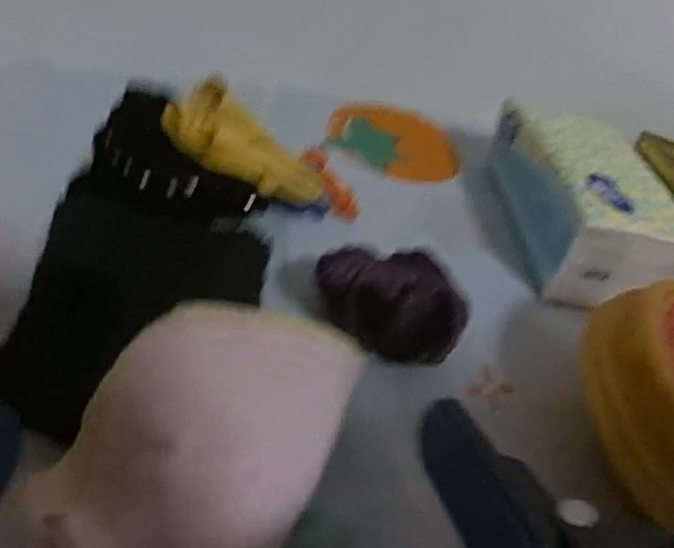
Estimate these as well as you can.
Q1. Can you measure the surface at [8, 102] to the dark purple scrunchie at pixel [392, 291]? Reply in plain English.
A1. 251 millimeters or so.

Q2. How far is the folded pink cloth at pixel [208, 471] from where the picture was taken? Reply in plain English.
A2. Around 97 millimeters.

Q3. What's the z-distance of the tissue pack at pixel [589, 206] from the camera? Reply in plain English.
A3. It's roughly 202 millimeters from the lens.

